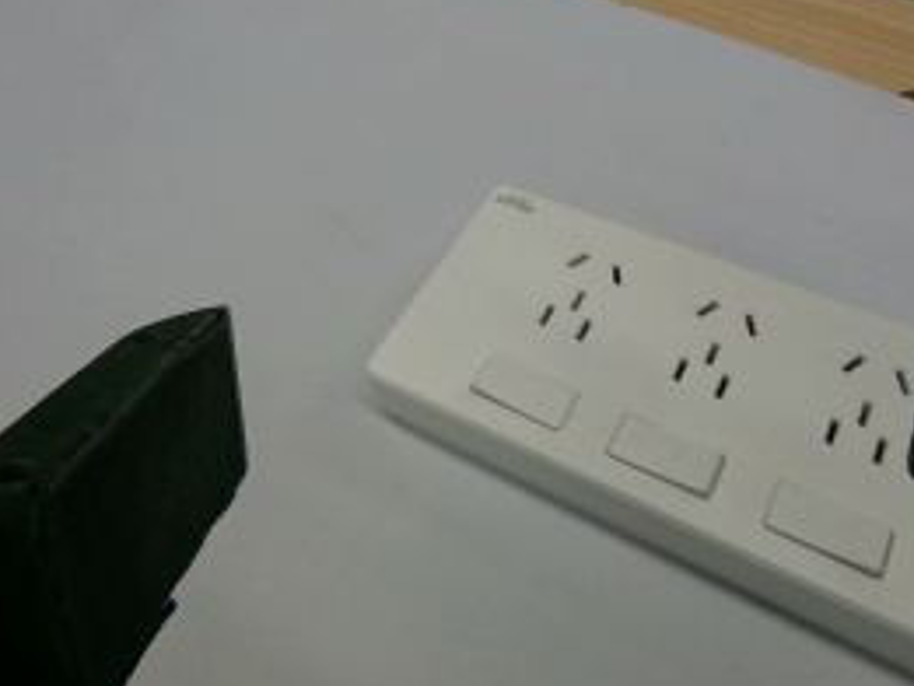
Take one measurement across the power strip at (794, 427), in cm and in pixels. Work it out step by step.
Real span: about 8.8 cm
Edges: (720, 576), (853, 310)
Span in pixels = sqrt((853 - 720)^2 + (576 - 310)^2) = 297 px
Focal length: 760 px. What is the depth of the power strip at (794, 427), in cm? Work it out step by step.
Distance = focal length * real span / span in pixels = 760 * 8.8 / 297 = 22.5 cm
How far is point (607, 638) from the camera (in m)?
0.204
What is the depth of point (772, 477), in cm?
20.1
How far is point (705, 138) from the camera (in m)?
0.309
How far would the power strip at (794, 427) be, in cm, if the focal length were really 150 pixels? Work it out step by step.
Distance = focal length * real span / span in pixels = 150 * 8.8 / 297 = 4.4 cm
